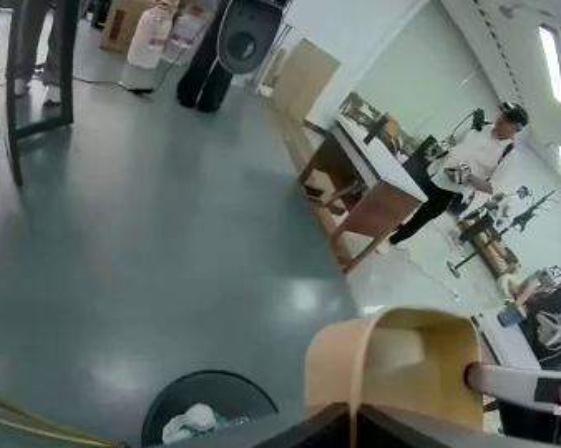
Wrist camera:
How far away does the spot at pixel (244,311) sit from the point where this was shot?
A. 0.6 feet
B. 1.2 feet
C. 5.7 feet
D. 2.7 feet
D
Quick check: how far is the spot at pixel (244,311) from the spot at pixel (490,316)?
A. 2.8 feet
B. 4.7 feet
A
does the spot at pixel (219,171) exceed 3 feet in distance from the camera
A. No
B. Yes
B
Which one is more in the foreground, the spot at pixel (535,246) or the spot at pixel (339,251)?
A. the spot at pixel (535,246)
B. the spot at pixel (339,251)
B
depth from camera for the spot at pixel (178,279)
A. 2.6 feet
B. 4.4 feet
A
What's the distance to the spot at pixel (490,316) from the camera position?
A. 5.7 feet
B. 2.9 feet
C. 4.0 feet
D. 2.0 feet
D
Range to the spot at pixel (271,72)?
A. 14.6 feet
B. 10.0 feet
B
